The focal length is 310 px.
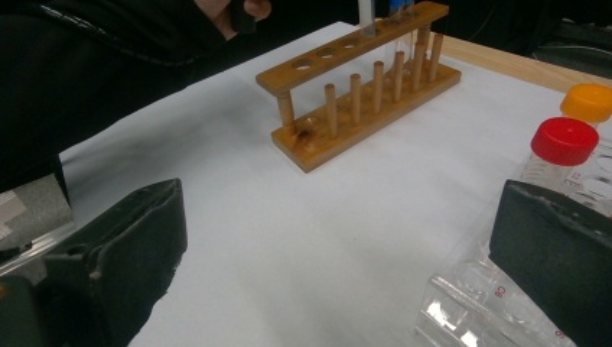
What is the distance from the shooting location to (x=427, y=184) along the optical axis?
28.6cm

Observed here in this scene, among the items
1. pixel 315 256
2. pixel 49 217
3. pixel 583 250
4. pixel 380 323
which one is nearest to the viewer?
pixel 583 250

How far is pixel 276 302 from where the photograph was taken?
22.7cm

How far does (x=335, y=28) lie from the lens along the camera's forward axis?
1.874 feet

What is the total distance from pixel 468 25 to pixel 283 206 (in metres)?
1.492

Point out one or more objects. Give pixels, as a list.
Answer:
- clear holder (468,304)

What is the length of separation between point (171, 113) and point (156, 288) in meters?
0.410

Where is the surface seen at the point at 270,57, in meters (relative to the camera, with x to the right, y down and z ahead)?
(-0.058, -0.193, 0.522)

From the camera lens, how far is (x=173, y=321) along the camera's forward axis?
8.91 inches

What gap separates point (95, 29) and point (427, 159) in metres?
0.309

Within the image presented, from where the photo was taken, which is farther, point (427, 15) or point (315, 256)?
point (427, 15)

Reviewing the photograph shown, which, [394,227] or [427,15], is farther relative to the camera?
[427,15]

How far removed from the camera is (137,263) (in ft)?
0.217

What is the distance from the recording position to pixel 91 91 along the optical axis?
262 millimetres

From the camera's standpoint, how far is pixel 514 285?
0.483ft

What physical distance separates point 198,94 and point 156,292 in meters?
0.435

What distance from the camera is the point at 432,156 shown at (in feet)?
1.016

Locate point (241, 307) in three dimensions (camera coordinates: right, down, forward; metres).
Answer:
(-0.046, 0.098, 0.228)
